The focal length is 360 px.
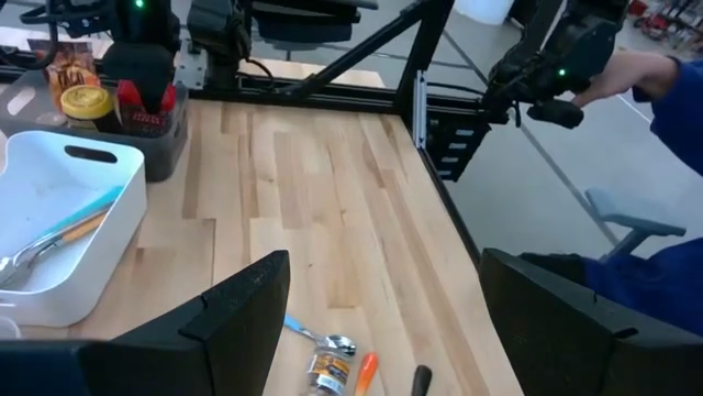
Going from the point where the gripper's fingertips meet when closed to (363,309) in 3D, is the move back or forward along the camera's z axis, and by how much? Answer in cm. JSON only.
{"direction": "forward", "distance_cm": 32.4}

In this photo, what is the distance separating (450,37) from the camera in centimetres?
335.7

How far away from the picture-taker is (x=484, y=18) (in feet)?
12.25

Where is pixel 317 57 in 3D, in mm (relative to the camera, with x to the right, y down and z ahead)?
(-230, -900, 2231)

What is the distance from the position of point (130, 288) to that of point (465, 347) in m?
0.39

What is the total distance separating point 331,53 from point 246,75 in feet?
5.97

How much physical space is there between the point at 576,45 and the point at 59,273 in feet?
2.07

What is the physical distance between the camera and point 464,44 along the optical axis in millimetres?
3324

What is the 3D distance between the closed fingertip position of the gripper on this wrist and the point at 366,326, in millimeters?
336

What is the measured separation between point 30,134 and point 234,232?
0.25 metres

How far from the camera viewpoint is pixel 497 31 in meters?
3.79

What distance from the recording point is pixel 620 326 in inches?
2.42

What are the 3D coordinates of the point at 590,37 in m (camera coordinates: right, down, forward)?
(0.275, -0.190, 0.410)

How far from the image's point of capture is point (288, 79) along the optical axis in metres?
0.71

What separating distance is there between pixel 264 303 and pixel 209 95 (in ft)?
2.11

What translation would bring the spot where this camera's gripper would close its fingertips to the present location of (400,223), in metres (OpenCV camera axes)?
(0.060, 0.015, 0.436)

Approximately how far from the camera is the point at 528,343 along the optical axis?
82 millimetres

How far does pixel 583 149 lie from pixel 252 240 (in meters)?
2.73

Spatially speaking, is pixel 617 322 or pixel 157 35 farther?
pixel 157 35

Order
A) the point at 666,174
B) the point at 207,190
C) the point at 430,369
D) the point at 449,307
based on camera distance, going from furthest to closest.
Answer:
the point at 666,174, the point at 207,190, the point at 449,307, the point at 430,369

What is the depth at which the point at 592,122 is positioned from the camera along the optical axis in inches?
111.10

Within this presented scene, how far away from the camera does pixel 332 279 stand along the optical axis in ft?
1.48

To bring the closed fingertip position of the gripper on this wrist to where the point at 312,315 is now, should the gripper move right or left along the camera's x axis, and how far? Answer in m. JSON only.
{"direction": "left", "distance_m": 0.059}

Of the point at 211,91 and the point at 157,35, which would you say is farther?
the point at 211,91

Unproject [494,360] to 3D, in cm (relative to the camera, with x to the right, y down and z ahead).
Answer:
(16.9, 19.2, 42.7)

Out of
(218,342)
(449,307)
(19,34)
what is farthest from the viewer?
(19,34)

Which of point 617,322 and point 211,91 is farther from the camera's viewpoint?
point 211,91
